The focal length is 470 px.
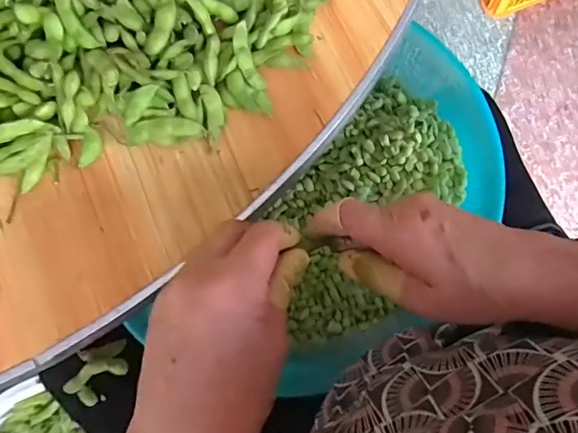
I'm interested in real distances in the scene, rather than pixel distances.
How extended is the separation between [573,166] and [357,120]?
0.78 meters

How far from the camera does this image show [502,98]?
1.11m

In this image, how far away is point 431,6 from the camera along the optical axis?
1.20 metres

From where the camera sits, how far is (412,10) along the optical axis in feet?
1.17

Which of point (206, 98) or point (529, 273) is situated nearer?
point (529, 273)

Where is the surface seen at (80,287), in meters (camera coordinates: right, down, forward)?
(-0.136, 0.044, 0.341)

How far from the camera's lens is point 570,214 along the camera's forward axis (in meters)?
1.04

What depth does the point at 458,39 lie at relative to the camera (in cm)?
116.0

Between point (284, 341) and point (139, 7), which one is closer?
point (284, 341)

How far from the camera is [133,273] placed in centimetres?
34.0

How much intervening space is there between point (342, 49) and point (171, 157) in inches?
6.09

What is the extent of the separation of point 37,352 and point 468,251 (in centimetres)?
27.6

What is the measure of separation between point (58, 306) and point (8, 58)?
185mm

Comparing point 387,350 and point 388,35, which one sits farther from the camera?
point 387,350

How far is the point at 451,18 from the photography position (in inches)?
46.26

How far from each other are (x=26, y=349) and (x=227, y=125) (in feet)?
0.64

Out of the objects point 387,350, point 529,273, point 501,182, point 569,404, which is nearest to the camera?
point 569,404

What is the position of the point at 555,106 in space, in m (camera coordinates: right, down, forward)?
(0.669, -0.274, 1.090)

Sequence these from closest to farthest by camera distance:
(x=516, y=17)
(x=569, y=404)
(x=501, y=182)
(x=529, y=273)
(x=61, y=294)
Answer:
(x=569, y=404)
(x=529, y=273)
(x=61, y=294)
(x=501, y=182)
(x=516, y=17)

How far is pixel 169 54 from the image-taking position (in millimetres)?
340

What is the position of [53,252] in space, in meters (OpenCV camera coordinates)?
(-0.158, 0.022, 0.349)

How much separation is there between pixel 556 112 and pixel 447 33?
1.138ft

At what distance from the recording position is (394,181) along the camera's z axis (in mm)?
503
